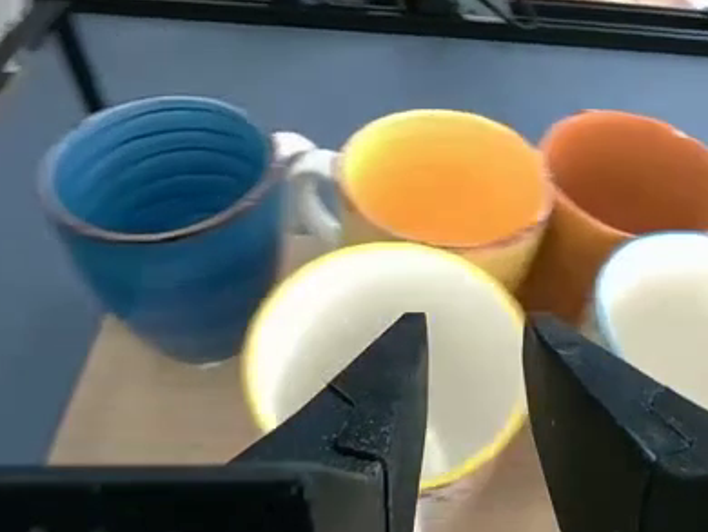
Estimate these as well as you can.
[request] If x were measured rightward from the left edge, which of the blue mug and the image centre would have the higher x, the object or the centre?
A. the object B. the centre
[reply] B
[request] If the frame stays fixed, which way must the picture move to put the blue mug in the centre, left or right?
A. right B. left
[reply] A
